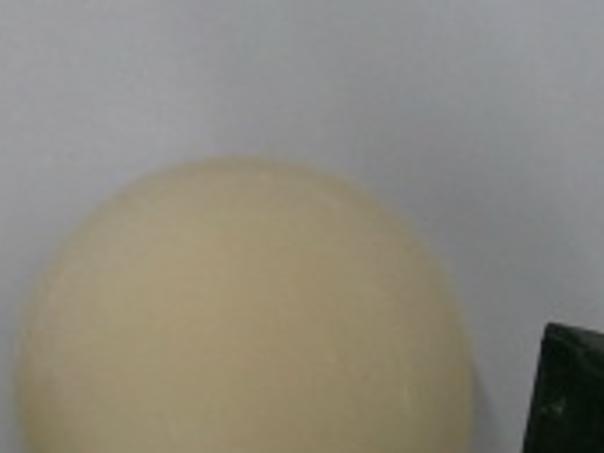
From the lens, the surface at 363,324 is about 107 millimetres away.
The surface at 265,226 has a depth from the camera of 110 millimetres.
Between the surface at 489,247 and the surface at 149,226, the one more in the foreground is the surface at 149,226.
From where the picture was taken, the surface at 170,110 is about 148 millimetres away.
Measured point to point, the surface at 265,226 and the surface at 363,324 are 19 millimetres apart.
